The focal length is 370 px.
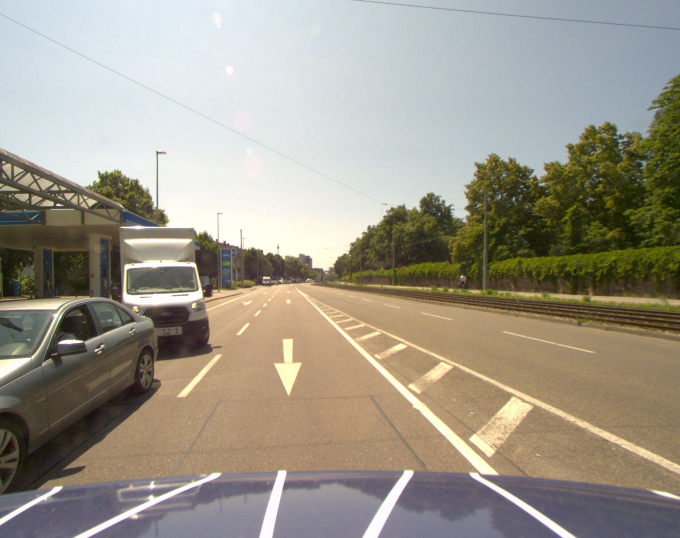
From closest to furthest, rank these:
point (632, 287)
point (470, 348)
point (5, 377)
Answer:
point (5, 377)
point (470, 348)
point (632, 287)

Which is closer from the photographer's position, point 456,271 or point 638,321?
point 638,321

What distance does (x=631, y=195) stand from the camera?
1386 inches

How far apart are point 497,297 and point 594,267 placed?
6.09 metres

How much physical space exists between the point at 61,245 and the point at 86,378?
33046 millimetres

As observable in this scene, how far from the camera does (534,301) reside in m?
25.9

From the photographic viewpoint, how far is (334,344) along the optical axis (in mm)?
9485

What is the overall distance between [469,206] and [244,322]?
3866 centimetres

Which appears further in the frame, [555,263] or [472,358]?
[555,263]

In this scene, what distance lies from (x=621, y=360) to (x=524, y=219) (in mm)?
37077

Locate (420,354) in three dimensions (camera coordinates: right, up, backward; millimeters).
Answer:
(1627, -1827, -8275)

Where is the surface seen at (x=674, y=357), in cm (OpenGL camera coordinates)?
(668, -183, -877)

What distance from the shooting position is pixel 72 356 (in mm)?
3702

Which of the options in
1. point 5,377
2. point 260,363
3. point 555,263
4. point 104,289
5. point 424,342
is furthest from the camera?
point 555,263

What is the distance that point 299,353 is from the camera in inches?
332

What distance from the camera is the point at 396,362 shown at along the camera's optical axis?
7.54 m

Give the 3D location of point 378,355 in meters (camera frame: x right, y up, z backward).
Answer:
(0.74, -1.86, -8.16)

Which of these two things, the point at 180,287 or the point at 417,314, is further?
the point at 417,314

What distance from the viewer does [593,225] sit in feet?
124

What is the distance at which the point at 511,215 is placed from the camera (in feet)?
146

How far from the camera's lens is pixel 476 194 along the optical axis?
47120 mm

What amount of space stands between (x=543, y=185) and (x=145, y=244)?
44166 millimetres

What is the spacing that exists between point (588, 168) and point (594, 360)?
37.8 metres
